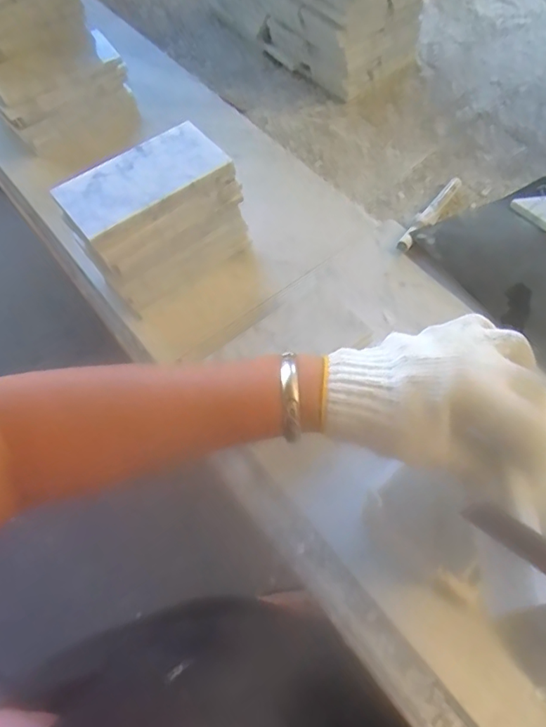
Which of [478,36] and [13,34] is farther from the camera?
[478,36]

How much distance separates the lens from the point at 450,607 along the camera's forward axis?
1.343 feet

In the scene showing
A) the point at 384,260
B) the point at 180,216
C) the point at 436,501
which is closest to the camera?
the point at 436,501

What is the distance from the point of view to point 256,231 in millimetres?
612

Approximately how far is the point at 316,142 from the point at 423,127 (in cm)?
14.9

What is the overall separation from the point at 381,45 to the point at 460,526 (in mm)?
657

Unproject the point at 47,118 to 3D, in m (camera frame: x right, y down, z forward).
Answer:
(-0.276, -0.300, 0.643)

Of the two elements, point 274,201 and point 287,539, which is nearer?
point 287,539

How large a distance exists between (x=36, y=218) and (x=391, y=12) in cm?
53.3

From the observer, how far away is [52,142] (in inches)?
25.94

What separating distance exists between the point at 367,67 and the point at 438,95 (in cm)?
10.8

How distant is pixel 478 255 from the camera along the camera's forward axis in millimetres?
560

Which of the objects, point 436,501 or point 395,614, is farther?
point 395,614

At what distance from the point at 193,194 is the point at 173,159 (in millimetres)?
40

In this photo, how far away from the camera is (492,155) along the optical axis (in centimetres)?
68.2

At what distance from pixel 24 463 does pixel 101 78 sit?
22.02 inches

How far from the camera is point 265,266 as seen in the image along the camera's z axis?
59.0cm

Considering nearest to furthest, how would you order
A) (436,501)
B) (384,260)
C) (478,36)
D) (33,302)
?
1. (436,501)
2. (384,260)
3. (478,36)
4. (33,302)

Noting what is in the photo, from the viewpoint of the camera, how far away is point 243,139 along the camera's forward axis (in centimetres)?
71.1

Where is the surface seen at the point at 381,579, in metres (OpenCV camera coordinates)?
(0.089, 0.177, 0.429)

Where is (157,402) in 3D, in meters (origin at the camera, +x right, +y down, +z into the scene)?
(-0.068, 0.023, 0.311)

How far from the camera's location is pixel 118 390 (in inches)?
11.97

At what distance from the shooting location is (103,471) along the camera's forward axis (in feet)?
1.037
